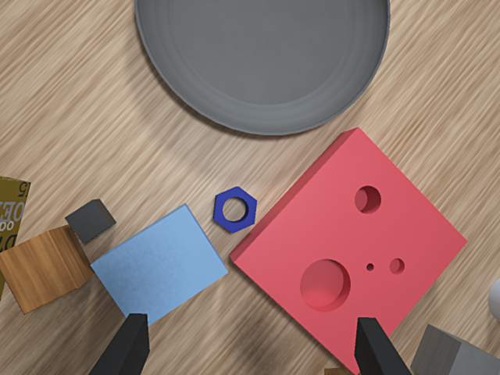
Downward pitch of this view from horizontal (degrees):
80
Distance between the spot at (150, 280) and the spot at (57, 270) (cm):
5.9
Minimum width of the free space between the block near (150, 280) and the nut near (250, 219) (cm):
1.2
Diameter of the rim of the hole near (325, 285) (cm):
4.1
